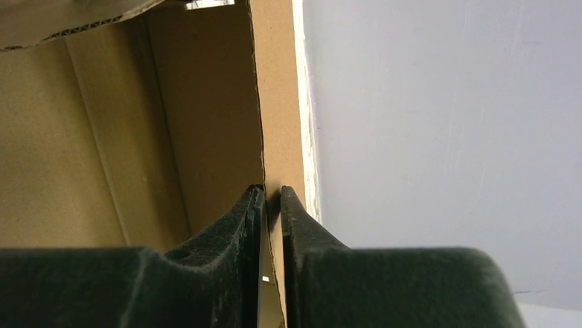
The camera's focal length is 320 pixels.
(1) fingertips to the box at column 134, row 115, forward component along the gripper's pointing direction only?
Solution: 5.4 centimetres
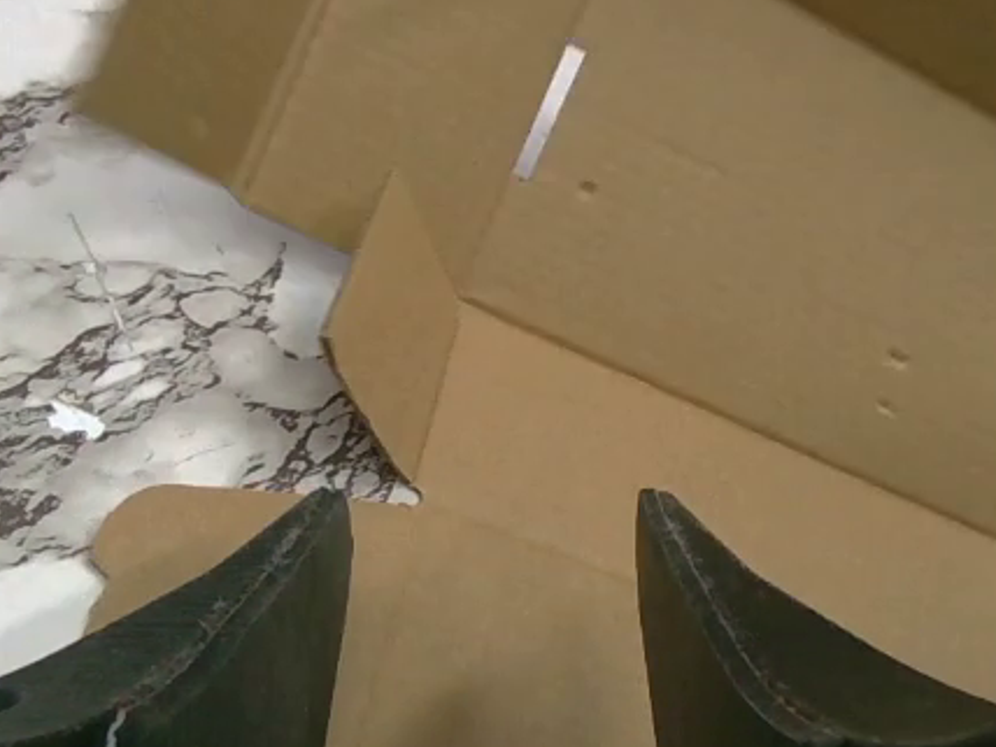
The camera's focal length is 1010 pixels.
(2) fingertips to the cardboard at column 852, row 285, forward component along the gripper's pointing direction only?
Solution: 8.2 centimetres
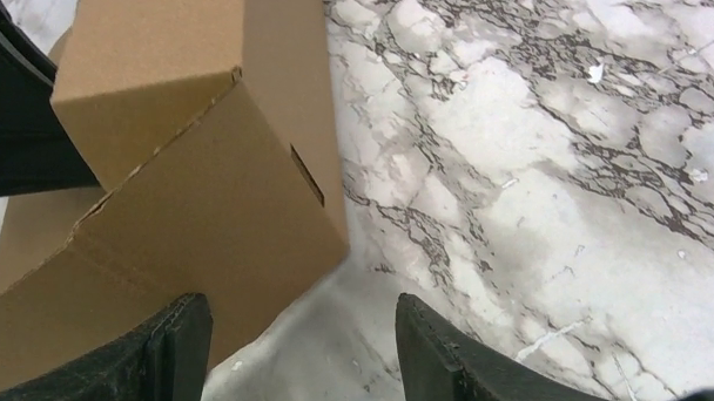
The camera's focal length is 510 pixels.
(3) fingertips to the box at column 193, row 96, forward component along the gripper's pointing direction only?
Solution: 1.9 centimetres
